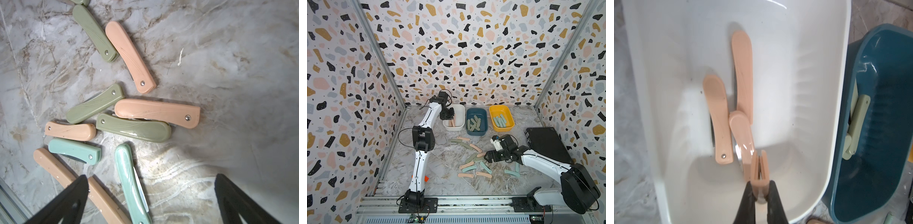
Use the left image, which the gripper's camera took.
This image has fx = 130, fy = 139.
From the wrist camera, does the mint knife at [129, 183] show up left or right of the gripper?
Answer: left
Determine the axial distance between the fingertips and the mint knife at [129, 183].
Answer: 36 mm
